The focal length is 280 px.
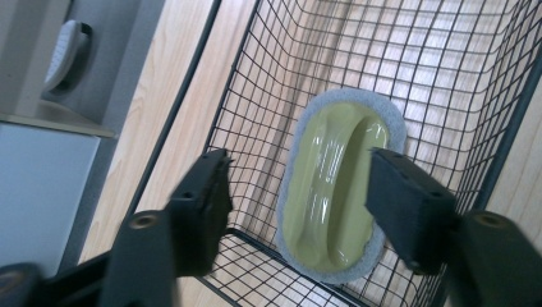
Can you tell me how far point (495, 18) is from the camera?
18.0 centimetres

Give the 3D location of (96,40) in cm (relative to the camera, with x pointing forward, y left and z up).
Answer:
(151.3, 96.1, 62.4)

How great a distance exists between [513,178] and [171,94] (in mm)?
311

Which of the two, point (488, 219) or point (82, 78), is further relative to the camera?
point (82, 78)

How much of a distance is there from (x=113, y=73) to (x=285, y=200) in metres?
1.531

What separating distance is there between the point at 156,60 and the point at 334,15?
0.217 meters

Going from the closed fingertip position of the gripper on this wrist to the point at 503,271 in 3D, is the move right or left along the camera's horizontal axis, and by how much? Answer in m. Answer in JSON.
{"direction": "right", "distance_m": 0.035}

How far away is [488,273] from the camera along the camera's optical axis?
0.053 meters

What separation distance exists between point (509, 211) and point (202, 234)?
0.190 m

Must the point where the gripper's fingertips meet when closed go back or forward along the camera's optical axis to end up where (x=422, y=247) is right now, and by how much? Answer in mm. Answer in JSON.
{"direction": "back", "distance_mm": 40}

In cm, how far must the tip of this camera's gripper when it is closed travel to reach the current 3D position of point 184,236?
5.4

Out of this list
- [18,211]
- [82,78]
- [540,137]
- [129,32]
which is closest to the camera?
[540,137]

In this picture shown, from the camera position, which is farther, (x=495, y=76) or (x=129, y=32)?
(x=129, y=32)

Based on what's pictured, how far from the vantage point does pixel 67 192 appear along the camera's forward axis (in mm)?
1193

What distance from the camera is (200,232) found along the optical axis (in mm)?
72

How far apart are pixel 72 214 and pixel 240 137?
1331mm

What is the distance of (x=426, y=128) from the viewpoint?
19.3cm

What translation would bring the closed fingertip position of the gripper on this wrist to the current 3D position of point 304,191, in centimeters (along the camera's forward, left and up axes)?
(6.9, -1.2, -1.7)

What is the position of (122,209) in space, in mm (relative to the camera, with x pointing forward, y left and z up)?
(338, 182, -68)

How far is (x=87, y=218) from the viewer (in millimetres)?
1295

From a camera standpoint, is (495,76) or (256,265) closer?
(495,76)

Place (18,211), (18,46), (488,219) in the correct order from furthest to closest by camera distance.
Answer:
1. (18,211)
2. (18,46)
3. (488,219)

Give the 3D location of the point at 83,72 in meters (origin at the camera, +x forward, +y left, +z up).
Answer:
(1.535, 1.046, 0.455)

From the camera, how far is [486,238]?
62 millimetres

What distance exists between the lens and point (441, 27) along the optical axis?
0.195 metres

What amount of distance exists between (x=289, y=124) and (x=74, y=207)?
1.362 m

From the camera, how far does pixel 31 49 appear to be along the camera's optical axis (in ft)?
3.262
